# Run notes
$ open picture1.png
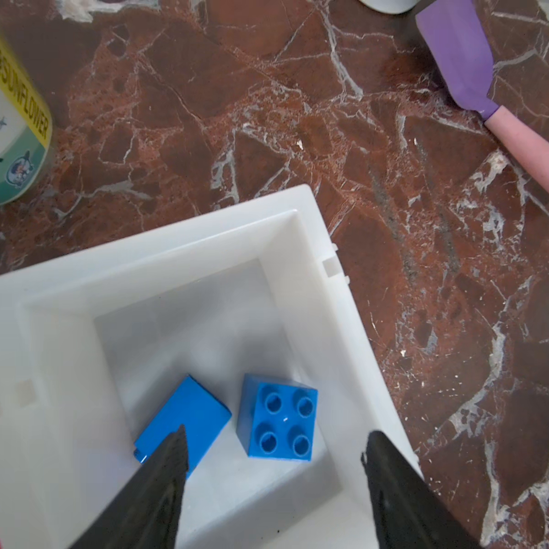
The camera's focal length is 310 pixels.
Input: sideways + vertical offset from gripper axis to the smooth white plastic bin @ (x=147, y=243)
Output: 4.6 centimetres to the left, 4.7 centimetres up.
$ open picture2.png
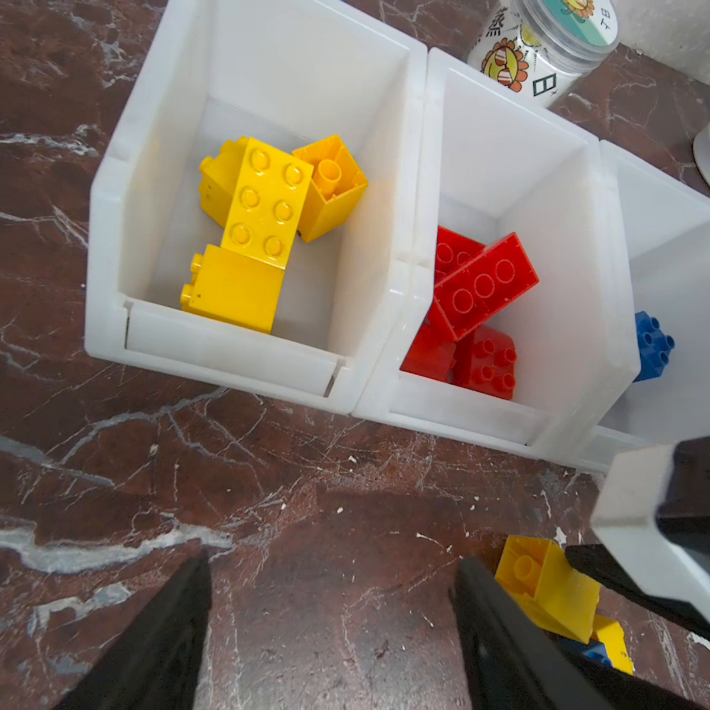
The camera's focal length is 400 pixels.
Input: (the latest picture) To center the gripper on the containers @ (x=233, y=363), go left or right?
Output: Left.
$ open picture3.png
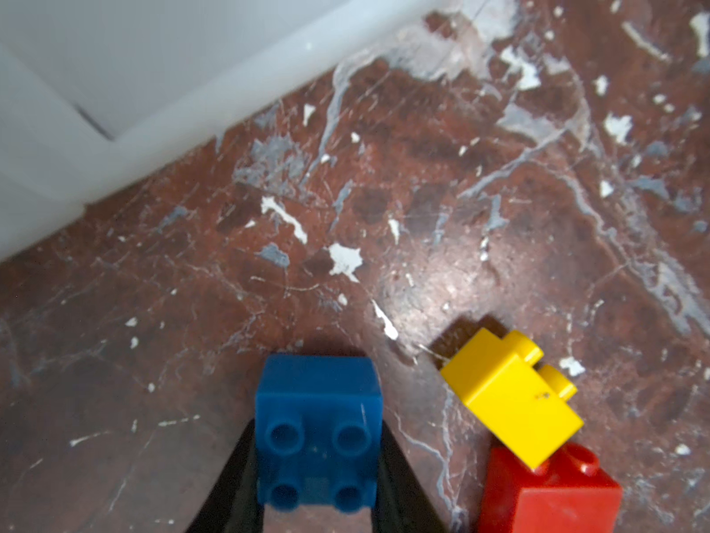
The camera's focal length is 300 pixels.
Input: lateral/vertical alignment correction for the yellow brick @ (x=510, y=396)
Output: 5.2 centimetres to the right, 2.2 centimetres up.
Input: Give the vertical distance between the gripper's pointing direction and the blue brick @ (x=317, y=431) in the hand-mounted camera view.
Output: 2.0 centimetres up.
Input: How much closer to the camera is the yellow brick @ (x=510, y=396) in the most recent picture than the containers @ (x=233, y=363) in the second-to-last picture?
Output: 9.5 centimetres.
